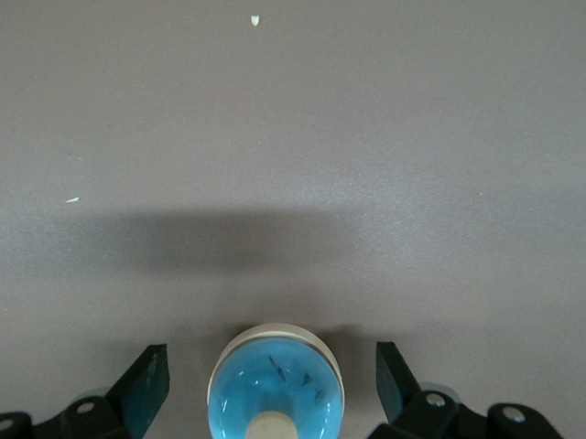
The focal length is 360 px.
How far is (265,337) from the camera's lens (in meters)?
0.16

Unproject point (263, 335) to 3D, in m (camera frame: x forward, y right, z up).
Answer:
(0.165, -0.015, -0.053)

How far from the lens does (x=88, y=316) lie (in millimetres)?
175

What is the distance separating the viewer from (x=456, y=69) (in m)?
0.18

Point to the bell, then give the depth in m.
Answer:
(276, 394), 0.137 m

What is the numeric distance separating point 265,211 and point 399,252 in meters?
0.07

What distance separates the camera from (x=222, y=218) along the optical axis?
0.575ft

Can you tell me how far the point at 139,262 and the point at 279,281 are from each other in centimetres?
7.0

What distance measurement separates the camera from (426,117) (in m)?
0.18

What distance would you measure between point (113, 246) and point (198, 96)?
86mm

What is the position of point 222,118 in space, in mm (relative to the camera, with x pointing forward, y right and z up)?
(176, -36, 51)

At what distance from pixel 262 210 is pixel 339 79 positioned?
76mm

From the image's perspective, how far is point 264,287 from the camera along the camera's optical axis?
0.17m

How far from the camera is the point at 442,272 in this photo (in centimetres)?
17.4

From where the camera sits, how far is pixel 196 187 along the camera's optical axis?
0.18 m
